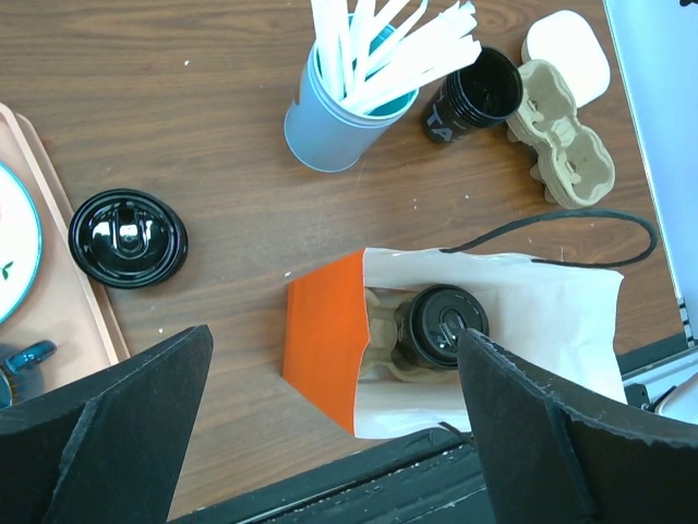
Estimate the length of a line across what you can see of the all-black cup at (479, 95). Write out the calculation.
True size ≈ 13.2 cm
Endpoints: (427, 136), (515, 68)
Size in pixels = sqrt((515 - 427)^2 + (136 - 68)^2) = 111 px
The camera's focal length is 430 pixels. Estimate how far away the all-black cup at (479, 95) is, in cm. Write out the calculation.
Depth = focal length * true size / size in pixels = 430 * 13.2 / 111 = 51.1 cm
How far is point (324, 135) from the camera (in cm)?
44.6
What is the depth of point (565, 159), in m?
0.631
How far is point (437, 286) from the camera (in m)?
0.448
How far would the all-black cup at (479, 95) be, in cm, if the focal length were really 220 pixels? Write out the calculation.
Depth = focal length * true size / size in pixels = 220 * 13.2 / 111 = 26.2 cm
